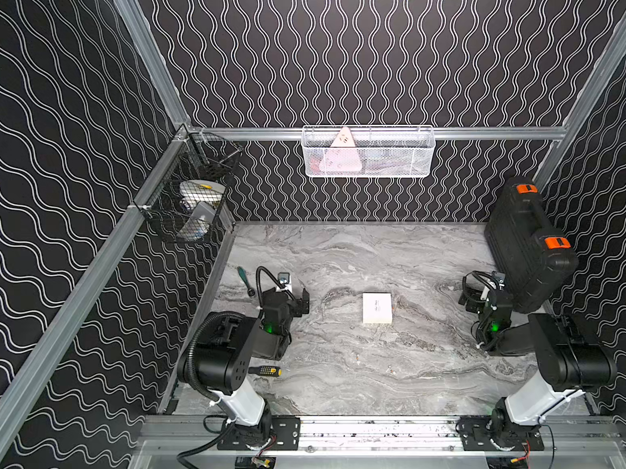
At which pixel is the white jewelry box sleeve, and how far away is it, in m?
(377, 308), 0.948 m
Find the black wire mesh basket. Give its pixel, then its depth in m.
(188, 201), 0.839 m
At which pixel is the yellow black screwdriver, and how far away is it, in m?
(251, 369), 0.837 m
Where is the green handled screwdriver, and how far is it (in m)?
(251, 292), 1.007 m
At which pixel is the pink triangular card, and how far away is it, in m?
(345, 155), 0.878 m
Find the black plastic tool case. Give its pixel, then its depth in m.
(520, 238), 0.916 m
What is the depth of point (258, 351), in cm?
61.8
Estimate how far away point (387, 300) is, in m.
0.969
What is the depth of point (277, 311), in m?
0.731
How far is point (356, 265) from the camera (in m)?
1.104
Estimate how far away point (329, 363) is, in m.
0.877
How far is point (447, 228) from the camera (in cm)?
121.5
